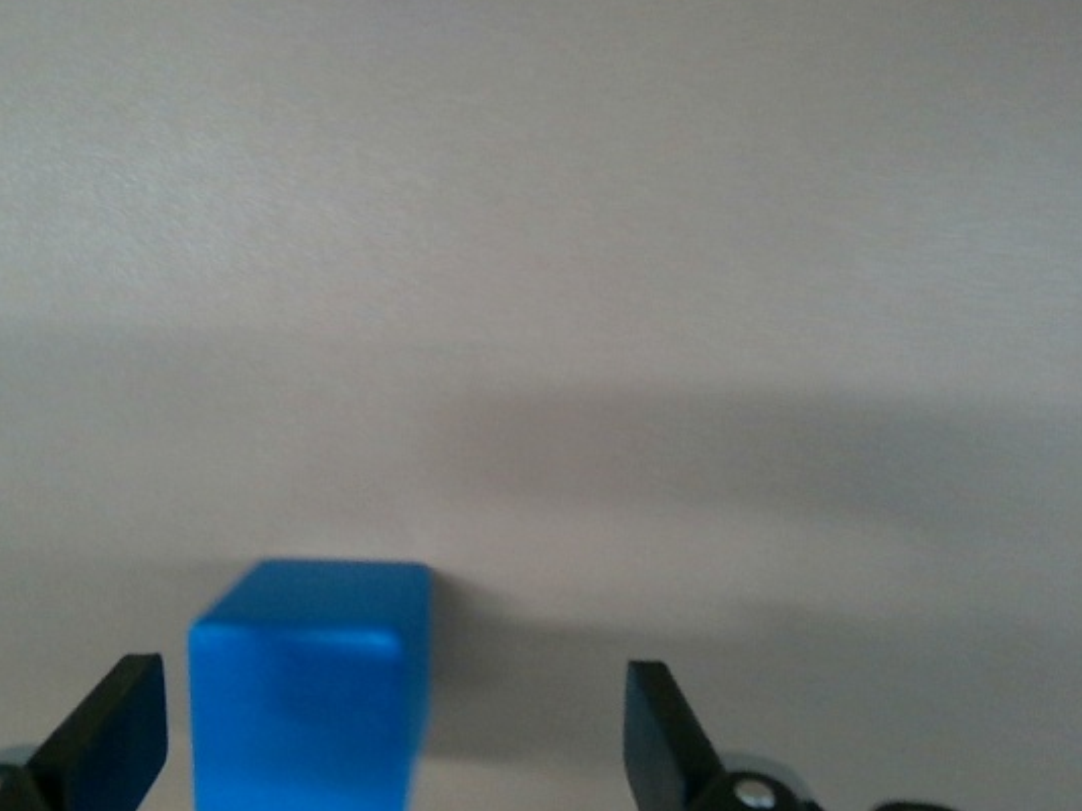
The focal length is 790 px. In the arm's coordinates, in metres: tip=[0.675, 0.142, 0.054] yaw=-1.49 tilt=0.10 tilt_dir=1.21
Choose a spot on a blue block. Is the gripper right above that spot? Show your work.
Blue block: at (308, 714)
Where the gripper would land: (408, 663)
Offset right in the picture ~ -0.022 m
Offset up in the picture ~ -0.011 m
Picture right, in the arm's axes = (cos(yaw), sin(yaw)) = (cos(-1.49), sin(-1.49)) = (0.081, -0.997)
Picture up, in the arm's axes = (-sin(yaw), cos(yaw)) = (0.997, 0.081)
Move = offset right * picture right + offset up * picture up = -0.022 * (0.081, -0.997) + (-0.011) * (0.997, 0.081) = (-0.013, 0.021) m
Target = tip + move = (0.675, 0.142) + (-0.013, 0.021) = (0.662, 0.163) m
Length of the move = sqrt((-0.013)**2 + 0.021**2) = 0.025 m
Lined up (within 0.02 m)? 0.025 >= 0.02, so no
